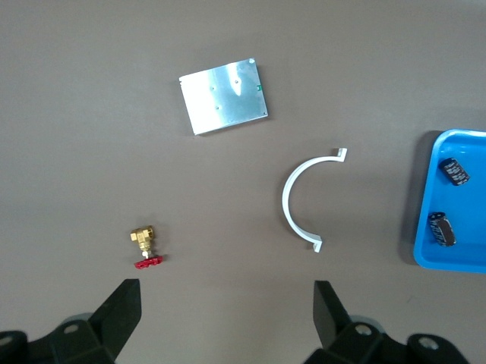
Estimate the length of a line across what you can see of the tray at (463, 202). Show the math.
Actual span ~ 26.4 cm
Edge pixels: (449, 130), (449, 270)
Apparent span = 270 - 130 = 140 px
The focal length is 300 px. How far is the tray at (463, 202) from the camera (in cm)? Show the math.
Depth = focal length * actual span / apparent span = 300 * 26.4 / 140 = 56.6 cm
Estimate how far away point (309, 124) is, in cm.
54.1
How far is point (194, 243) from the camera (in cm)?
57.2
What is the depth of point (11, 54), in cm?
51.5
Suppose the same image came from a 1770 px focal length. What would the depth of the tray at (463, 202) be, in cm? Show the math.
Depth = focal length * actual span / apparent span = 1770 * 26.4 / 140 = 333.8 cm
